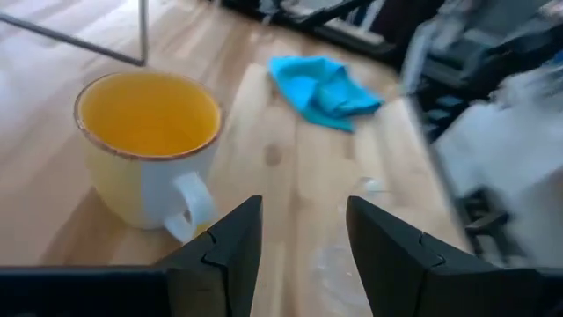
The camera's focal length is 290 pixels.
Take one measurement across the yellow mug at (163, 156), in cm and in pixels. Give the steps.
Physical size: about 7.3 cm
Edges: (85, 154), (211, 158)
Size in pixels = sqrt((211 - 85)^2 + (158 - 154)^2) = 126 px
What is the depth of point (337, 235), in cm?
30.6
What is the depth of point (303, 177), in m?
0.35
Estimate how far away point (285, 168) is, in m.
0.35
